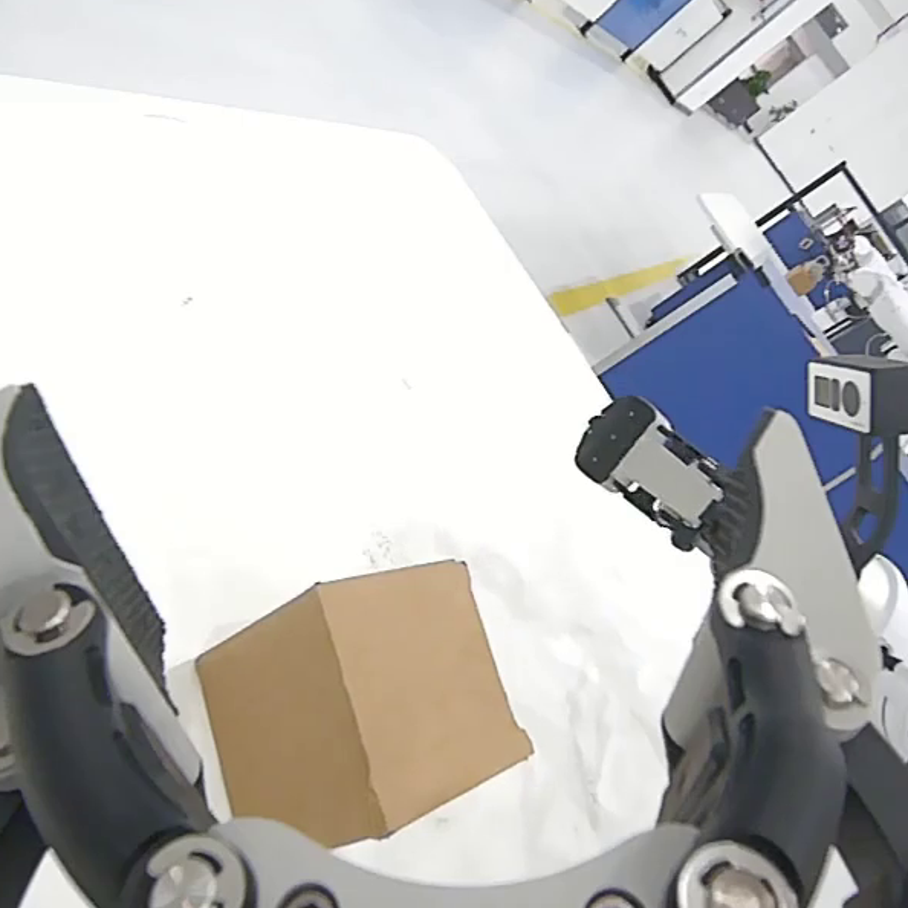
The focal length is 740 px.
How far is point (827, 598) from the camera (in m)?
0.09
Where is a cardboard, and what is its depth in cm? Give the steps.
Location: (361, 706)
Endpoints: (311, 589), (398, 827)
Apparent size = √((398 - 311)² + (827 - 589)²) = 253 px
Real size ≈ 8.4 cm
Distance from the camera = focal length · real size / apparent size = 740 · 8.4 / 253 = 24.6 cm
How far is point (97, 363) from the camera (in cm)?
32.7
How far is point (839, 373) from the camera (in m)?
0.38
